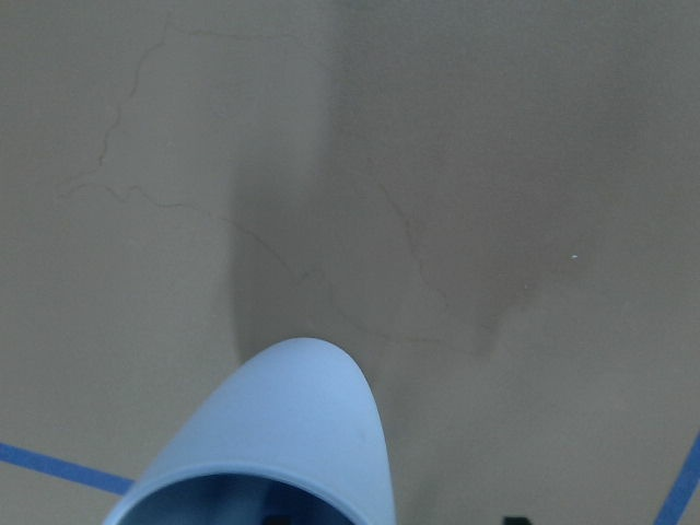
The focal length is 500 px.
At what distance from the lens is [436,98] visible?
19.7cm

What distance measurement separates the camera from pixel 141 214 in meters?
0.215

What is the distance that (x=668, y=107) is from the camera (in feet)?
0.631

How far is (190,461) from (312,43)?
0.502 feet

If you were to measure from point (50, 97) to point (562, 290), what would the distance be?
0.739 feet

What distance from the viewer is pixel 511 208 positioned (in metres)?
0.204

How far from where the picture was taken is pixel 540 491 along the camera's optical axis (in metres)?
0.232

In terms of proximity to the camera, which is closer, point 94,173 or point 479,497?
point 94,173

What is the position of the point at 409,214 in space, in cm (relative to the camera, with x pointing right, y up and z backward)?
(2.4, 1.9, -20.7)

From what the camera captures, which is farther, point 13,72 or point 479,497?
point 479,497

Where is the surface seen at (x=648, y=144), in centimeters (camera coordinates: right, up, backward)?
(11.6, 4.5, -19.6)

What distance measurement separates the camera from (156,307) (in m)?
0.224

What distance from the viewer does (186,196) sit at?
0.211 meters

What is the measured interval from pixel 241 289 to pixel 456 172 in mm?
103

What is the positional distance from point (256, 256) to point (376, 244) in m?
0.052

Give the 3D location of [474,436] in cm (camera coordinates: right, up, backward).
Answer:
(5.6, -8.0, -22.9)

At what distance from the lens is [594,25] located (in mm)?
188

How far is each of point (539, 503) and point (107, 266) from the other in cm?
22.4

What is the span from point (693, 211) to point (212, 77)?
0.651ft

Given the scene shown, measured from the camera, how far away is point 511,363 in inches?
8.64
